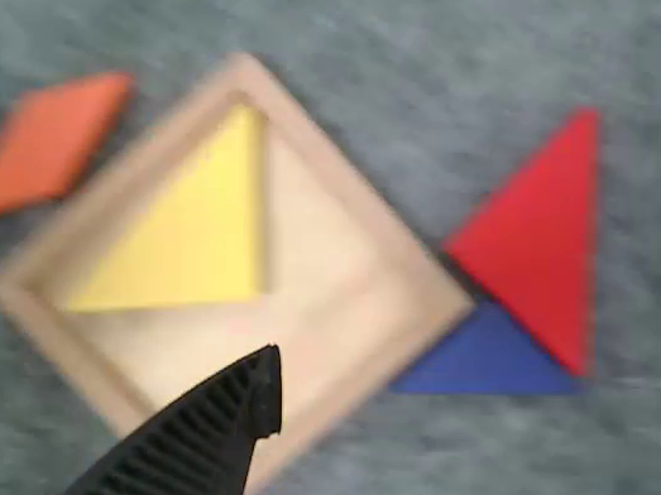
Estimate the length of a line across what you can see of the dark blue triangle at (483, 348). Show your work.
Real size ~ 3.3 cm
Edge pixels: (483, 393), (485, 302)
Size in the image = sqrt((485 - 483)**2 + (393 - 302)**2) = 91 px
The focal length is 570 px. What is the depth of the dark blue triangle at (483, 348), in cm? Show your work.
Depth = focal length * real size / size in the image = 570 * 3.3 / 91 = 20.7 cm
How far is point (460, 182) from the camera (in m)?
0.215
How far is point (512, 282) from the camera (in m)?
0.207
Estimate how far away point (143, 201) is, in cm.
22.1
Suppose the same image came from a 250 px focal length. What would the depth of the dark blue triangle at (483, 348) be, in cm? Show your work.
Depth = focal length * real size / size in the image = 250 * 3.3 / 91 = 9.1 cm
